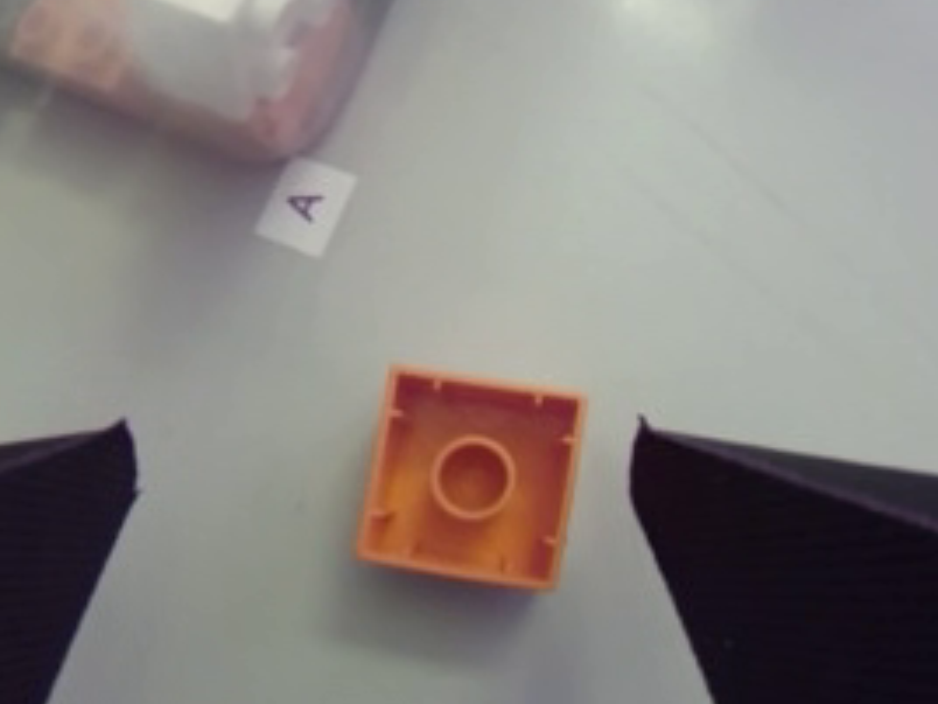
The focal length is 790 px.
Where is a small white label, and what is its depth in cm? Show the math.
Position in the image: (309, 201)
Edges: (289, 247), (321, 166)
Apparent size = √((321 - 289)² + (247 - 166)²) = 87 px
Real size ≈ 1.8 cm
Depth = focal length × real size / apparent size = 790 × 1.8 / 87 = 16.3 cm
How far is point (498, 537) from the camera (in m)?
0.12
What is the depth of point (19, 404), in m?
0.16
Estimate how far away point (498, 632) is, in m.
0.13
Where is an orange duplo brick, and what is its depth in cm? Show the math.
Position in the image: (470, 478)
Edges: (374, 462), (571, 495)
Apparent size = √((571 - 374)² + (495 - 462)²) = 200 px
Real size ≈ 3.1 cm
Depth = focal length × real size / apparent size = 790 × 3.1 / 200 = 12.2 cm
